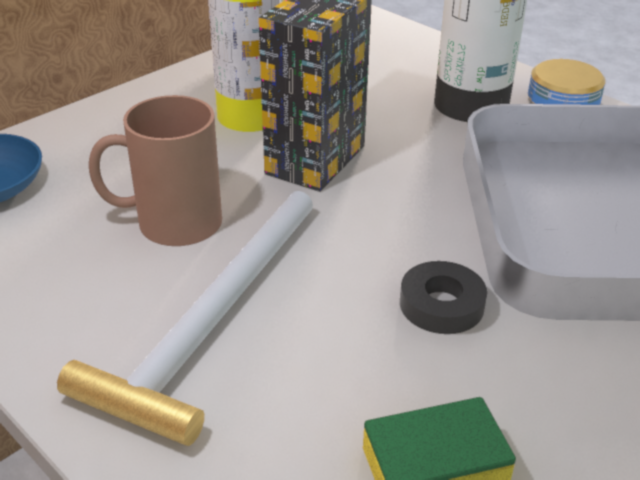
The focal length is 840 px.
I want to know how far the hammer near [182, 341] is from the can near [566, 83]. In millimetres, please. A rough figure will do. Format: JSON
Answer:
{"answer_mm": 562}
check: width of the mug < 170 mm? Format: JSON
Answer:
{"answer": true}
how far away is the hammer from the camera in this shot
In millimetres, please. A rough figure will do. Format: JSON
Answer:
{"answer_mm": 643}
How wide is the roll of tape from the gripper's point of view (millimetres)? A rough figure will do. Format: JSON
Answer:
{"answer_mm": 71}
